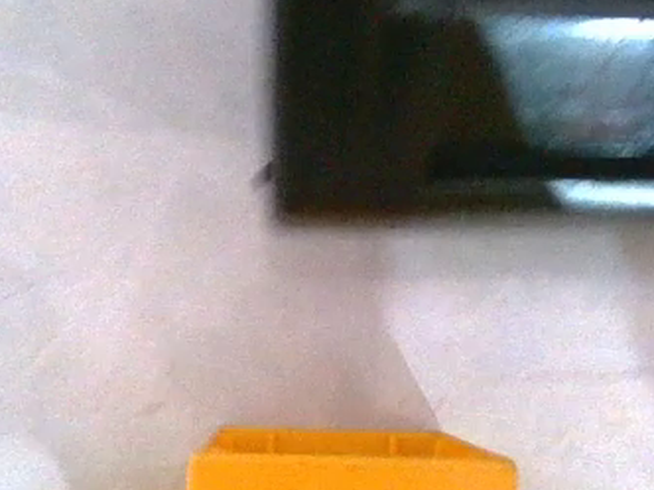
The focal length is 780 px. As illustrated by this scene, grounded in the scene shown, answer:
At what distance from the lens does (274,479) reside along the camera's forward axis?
2.90 inches

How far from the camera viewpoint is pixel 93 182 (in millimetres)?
107

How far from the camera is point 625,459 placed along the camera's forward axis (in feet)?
0.350

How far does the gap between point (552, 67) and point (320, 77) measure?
2.1cm

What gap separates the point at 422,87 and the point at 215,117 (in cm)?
4.7

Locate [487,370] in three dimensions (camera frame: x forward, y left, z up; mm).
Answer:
(107, -22, -17)

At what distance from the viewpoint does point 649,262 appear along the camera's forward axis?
11.1 centimetres

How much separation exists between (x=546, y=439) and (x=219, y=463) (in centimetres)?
5.2

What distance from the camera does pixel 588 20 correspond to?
0.223 ft

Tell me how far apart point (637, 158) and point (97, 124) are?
0.233 ft

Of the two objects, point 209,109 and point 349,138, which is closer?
point 349,138

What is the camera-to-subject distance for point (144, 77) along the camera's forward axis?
110mm

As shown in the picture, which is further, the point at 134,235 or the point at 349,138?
the point at 134,235

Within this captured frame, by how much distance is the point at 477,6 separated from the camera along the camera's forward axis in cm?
6.6

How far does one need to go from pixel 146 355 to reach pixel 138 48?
1.71 inches

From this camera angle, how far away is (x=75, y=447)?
0.334 ft

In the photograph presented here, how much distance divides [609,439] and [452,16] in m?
0.069

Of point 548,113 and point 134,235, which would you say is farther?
point 134,235

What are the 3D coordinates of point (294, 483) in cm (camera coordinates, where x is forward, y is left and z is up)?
(7.4, 0.3, -2.3)

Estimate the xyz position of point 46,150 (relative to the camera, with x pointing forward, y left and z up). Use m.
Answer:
(0.107, 0.039, 0.013)

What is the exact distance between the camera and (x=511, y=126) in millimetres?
73
